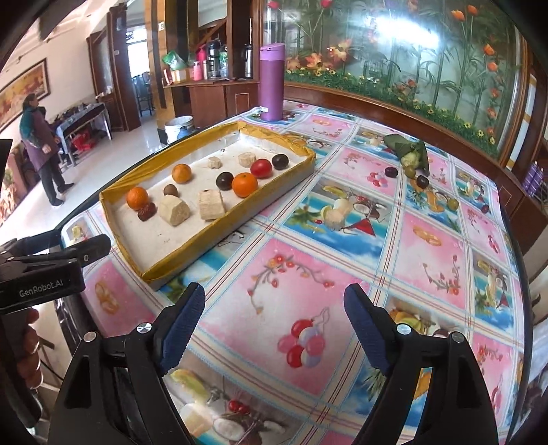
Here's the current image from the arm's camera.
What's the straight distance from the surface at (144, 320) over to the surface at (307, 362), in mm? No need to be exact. 153
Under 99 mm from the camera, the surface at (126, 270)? Nope.
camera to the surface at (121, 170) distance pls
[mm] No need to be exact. 1835
